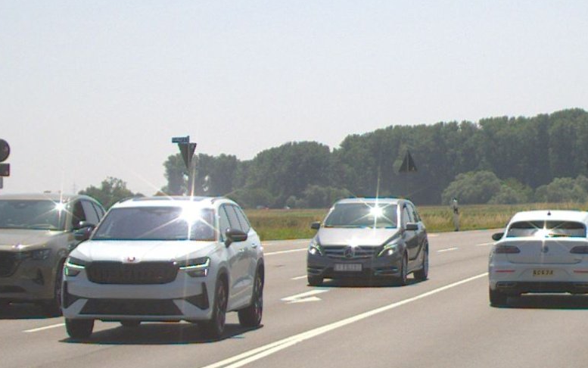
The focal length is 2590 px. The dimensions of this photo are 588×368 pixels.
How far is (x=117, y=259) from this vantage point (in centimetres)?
3053

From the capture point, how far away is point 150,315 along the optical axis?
3027cm

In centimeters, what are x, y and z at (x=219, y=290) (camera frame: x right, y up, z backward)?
(-88, -123, -3027)

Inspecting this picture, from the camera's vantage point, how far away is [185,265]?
3018 centimetres

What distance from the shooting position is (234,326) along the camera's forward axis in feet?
101

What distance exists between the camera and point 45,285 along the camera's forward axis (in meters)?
36.4

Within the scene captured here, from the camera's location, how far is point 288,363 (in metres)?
25.5

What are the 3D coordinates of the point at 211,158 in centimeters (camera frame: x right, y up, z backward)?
(-236, 73, -7480)

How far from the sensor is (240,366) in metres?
25.0

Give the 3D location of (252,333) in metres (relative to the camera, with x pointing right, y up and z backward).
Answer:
(-0.50, -1.78, -31.12)

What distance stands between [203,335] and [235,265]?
104 cm

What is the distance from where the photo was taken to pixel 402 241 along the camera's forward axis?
155ft

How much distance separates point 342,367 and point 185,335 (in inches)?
243

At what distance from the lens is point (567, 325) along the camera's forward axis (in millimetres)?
33161
